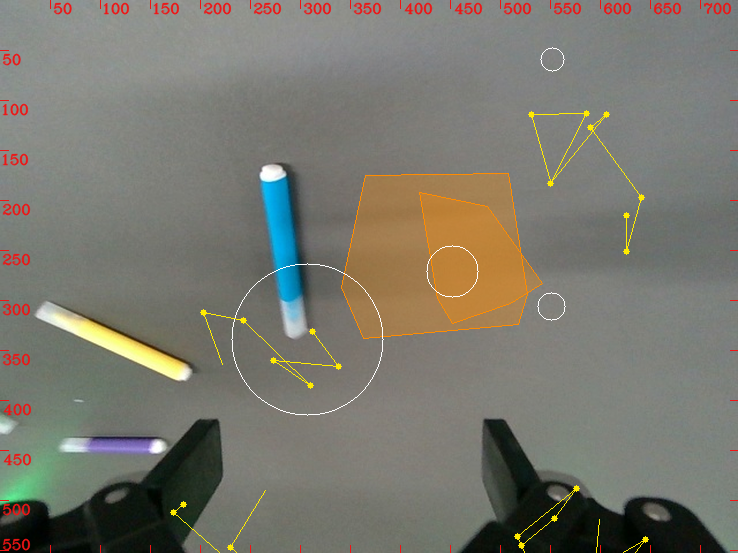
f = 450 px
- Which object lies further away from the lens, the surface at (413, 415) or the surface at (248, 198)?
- The surface at (413, 415)
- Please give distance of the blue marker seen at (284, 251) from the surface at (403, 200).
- 0.083 metres
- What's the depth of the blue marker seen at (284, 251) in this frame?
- 0.285 metres
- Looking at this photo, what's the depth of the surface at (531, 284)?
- 0.284 metres
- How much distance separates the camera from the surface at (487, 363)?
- 0.332 metres
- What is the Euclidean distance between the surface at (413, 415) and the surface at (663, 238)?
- 0.234 metres
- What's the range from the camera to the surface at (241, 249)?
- 0.304 metres
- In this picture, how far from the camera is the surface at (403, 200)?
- 0.263 metres
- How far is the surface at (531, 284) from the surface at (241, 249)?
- 0.193 metres
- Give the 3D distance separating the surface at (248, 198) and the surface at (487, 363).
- 0.205 metres
